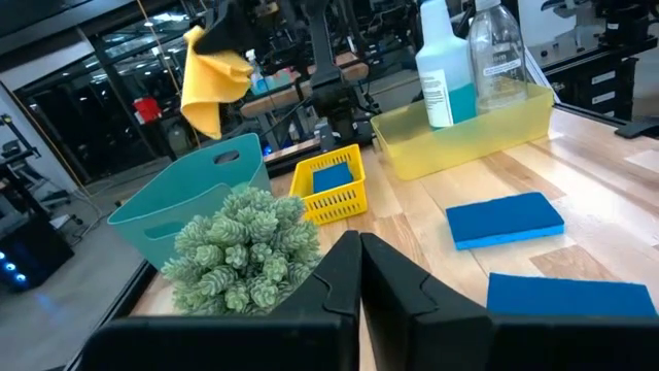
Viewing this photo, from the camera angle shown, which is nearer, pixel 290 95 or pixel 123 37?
pixel 290 95

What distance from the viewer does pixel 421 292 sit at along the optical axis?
65mm

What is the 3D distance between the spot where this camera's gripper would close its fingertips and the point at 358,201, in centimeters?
36.5

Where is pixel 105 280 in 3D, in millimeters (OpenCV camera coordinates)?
(-1762, 718, 2573)

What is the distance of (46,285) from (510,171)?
3.723 m

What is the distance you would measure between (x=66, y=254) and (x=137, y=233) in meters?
3.649

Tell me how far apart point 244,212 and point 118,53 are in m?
5.385

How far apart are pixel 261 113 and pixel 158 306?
1.638 m

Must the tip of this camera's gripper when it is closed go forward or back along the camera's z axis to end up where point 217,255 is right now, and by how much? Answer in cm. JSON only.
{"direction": "forward", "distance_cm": 15.7}

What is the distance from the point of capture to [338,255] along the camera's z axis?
0.277 ft

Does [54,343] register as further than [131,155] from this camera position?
No

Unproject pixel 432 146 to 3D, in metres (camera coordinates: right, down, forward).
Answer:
(0.151, -0.062, 0.495)

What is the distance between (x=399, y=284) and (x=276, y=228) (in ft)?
0.752

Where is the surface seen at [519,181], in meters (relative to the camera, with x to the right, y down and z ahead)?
(0.240, -0.009, 0.424)

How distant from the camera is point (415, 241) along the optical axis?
1.284 feet

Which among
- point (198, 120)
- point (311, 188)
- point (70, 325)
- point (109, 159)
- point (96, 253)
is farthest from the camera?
point (109, 159)

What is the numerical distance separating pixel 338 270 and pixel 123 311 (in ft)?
1.688

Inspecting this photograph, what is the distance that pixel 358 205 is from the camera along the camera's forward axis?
47.8 centimetres

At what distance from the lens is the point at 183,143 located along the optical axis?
4.700m

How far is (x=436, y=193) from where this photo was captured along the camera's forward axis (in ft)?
1.538

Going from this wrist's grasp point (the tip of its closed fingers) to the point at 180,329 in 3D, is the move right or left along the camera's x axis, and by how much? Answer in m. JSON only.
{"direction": "left", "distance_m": 0.026}

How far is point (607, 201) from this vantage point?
343mm

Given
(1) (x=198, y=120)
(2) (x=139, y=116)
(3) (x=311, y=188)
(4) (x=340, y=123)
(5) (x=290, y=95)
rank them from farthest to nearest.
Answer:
(2) (x=139, y=116) → (5) (x=290, y=95) → (4) (x=340, y=123) → (3) (x=311, y=188) → (1) (x=198, y=120)

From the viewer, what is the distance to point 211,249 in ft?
0.871

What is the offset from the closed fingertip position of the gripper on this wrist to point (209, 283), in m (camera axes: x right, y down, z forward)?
(-0.104, 0.054, 0.145)

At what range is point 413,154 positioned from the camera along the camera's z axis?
49.9cm

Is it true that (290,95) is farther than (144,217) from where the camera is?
Yes
